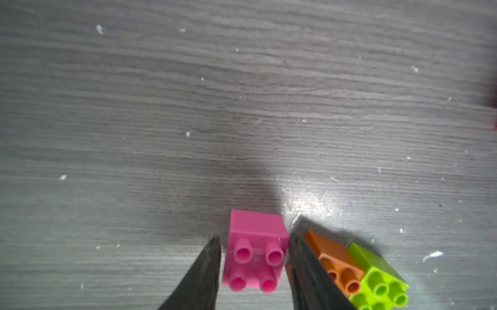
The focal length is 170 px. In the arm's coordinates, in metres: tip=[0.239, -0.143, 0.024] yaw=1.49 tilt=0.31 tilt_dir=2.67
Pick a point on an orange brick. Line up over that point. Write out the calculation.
Orange brick: at (336, 257)
Spot straight below the gripper: (252, 247)
Offset right in the image ~ 0.047 m
Offset up in the image ~ -0.007 m
Image right, in the arm's axes = (cos(yaw), sin(yaw)) = (cos(1.49), sin(1.49)) = (0.081, 0.997)
Image up, in the arm's axes = (-sin(yaw), cos(yaw)) = (-0.997, 0.081)
Move = offset right * image right + offset up * image up = 0.047 * (0.081, 0.997) + (-0.007) * (-0.997, 0.081) = (0.011, 0.046) m
Target = tip + move = (0.239, -0.143) + (0.011, 0.046) = (0.250, -0.097) m
Length of the move = sqrt(0.011**2 + 0.046**2) = 0.047 m
Already lined up (within 0.02 m)? 0.047 >= 0.02, so no
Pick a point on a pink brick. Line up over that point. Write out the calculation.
Pink brick: at (255, 255)
Spot straight below the gripper: (252, 247)
Offset right in the image ~ 0.000 m
Offset up in the image ~ 0.001 m
Image right, in the arm's axes = (cos(yaw), sin(yaw)) = (cos(1.49), sin(1.49)) = (0.081, 0.997)
Image up, in the arm's axes = (-sin(yaw), cos(yaw)) = (-0.997, 0.081)
Move = offset right * image right + offset up * image up = 0.000 * (0.081, 0.997) + 0.001 * (-0.997, 0.081) = (-0.001, 0.000) m
Target = tip + move = (0.239, -0.143) + (-0.001, 0.000) = (0.238, -0.143) m
Length of the move = sqrt((-0.001)**2 + 0.000**2) = 0.001 m
Already lined up (within 0.02 m)? 0.001 < 0.02, so yes
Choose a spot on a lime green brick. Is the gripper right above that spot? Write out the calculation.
Lime green brick: at (376, 278)
Spot straight below the gripper: (252, 247)
Offset right in the image ~ 0.070 m
Offset up in the image ~ -0.019 m
Image right, in the arm's axes = (cos(yaw), sin(yaw)) = (cos(1.49), sin(1.49)) = (0.081, 0.997)
Image up, in the arm's axes = (-sin(yaw), cos(yaw)) = (-0.997, 0.081)
Move = offset right * image right + offset up * image up = 0.070 * (0.081, 0.997) + (-0.019) * (-0.997, 0.081) = (0.025, 0.068) m
Target = tip + move = (0.239, -0.143) + (0.025, 0.068) = (0.264, -0.075) m
Length of the move = sqrt(0.025**2 + 0.068**2) = 0.072 m
Lined up (within 0.02 m)? 0.072 >= 0.02, so no
